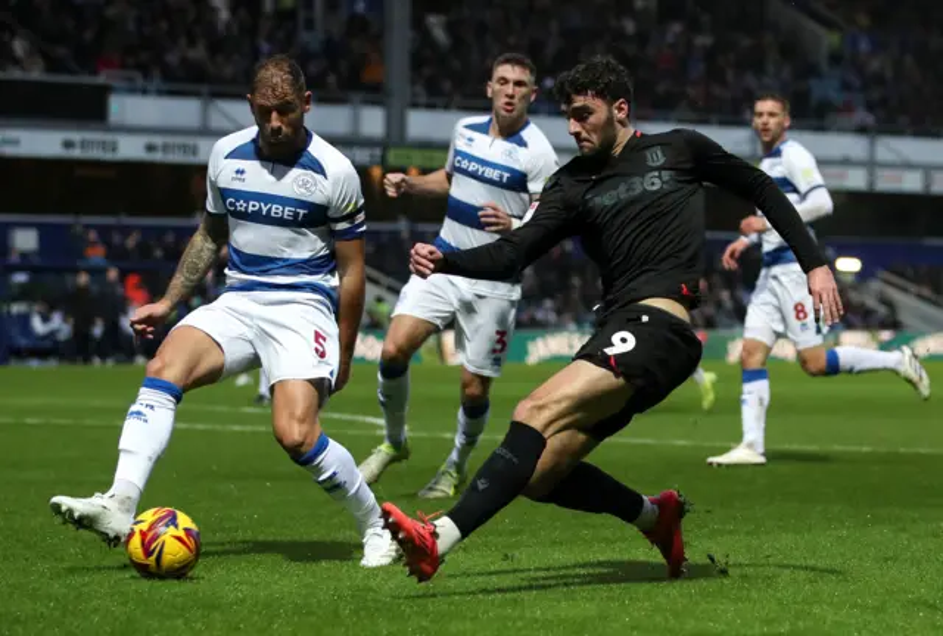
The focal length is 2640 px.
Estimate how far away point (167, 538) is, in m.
10.516
